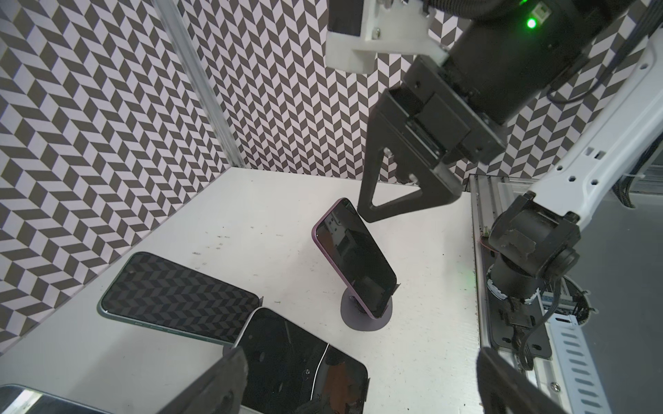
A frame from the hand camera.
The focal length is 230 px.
camera depth of the purple-edged phone at [355, 258]: 11.4 inches
pixel [324, 158] distance to camera: 27.3 inches
farther one between pixel [454, 48] and the silver-edged phone at [297, 358]: The silver-edged phone at [297, 358]
